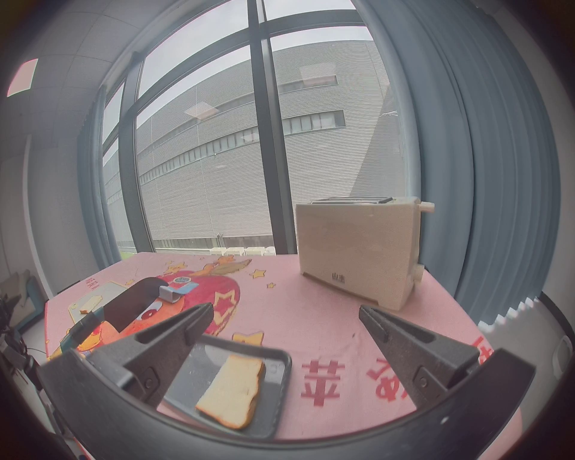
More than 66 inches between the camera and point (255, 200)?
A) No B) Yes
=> A
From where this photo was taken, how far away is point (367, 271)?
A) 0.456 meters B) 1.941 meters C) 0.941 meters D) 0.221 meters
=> D
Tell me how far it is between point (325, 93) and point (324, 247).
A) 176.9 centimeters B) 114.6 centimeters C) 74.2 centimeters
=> C
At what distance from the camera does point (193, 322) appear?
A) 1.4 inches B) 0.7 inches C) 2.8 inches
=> C
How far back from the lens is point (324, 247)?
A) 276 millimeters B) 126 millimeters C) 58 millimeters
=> A
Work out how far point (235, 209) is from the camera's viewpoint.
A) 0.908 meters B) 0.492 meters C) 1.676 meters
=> A
